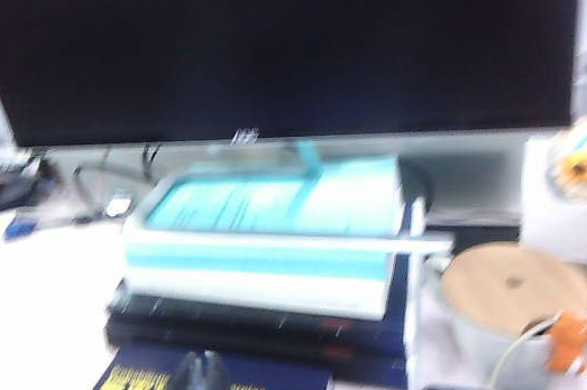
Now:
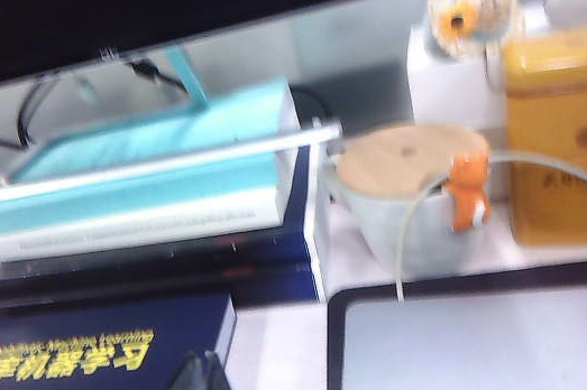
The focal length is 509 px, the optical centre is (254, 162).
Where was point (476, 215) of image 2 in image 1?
[571, 368]
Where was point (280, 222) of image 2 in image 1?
[381, 316]
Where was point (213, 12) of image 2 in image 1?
[350, 118]
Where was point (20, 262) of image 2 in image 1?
[148, 298]
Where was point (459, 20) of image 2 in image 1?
[582, 169]
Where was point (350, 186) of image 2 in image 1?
[455, 306]
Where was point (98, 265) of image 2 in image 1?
[216, 318]
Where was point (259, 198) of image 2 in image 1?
[366, 294]
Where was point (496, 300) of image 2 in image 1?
out of view
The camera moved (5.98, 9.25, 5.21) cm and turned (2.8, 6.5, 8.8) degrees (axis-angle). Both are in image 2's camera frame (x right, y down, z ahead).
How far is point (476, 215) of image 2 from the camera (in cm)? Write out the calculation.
Same point in image 1: (571, 368)
Lens distortion: small
Corrected for the turn = (571, 368) rotated by (-2.8, -6.5, -8.8) degrees = (528, 338)
Parallax in y = 338 - 215 = 123 px
Pixels from centre = 338 - 162 = 176 px
Depth = (focal length × move down - pixels from centre × move ahead) / parallax = (509 × 9.25 - 176 × 5.21) / 123 = (4708.25 - 916.96) / 123 = 3791.29 / 123 = 30.8 cm
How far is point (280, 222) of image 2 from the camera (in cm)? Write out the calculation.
Same point in image 1: (381, 316)
Lens distortion: small
Corrected for the turn = (381, 316) rotated by (-2.8, -6.5, -8.8) degrees = (346, 323)
Parallax in y = 323 - 222 = 101 px
Pixels from centre = 323 - 162 = 161 px
Depth = (focal length × move down - pixels from centre × move ahead) / parallax = (509 × 9.25 - 161 × 5.21) / 101 = (4708.25 - 838.81) / 101 = 3869.44 / 101 = 38.3 cm
